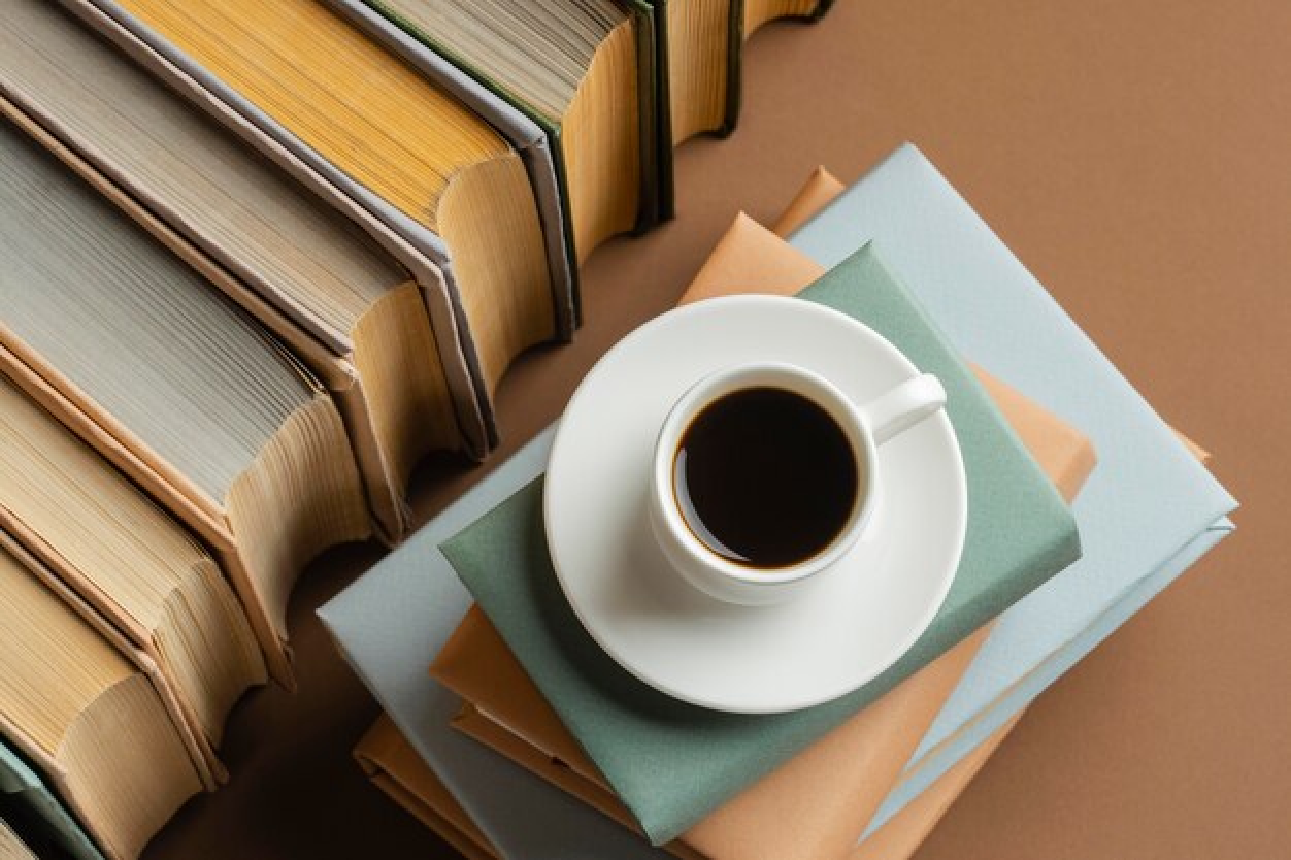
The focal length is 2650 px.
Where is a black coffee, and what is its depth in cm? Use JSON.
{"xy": [766, 477], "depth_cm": 73.6}
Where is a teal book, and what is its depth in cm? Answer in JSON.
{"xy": [747, 747], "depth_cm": 75.6}
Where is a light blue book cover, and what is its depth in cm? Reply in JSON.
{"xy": [1075, 386], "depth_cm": 87.6}
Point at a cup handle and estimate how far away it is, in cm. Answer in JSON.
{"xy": [904, 407], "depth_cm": 71.2}
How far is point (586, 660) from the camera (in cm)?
76.2
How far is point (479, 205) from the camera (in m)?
0.834
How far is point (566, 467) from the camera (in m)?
0.752
